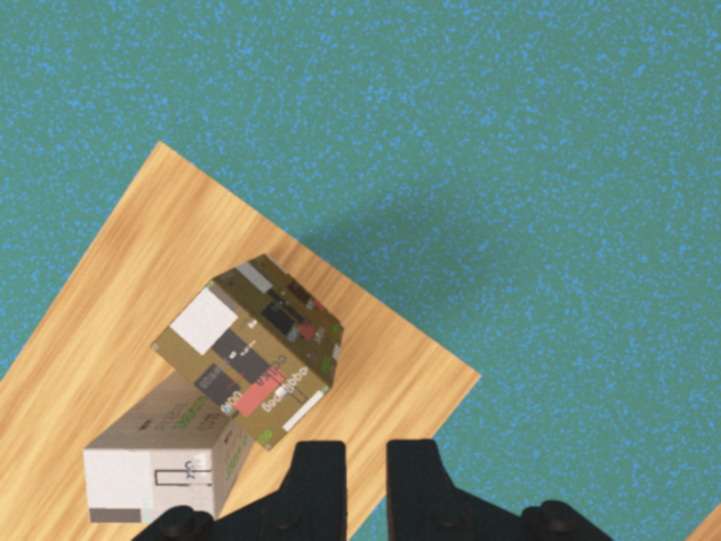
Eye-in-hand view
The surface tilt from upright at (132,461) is 90°.
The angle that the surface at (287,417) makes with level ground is 0°.
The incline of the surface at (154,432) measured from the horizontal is 90°.
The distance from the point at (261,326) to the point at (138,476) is 4 inches.
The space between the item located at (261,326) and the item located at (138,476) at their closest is 1 inch.
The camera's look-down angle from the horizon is 82°.
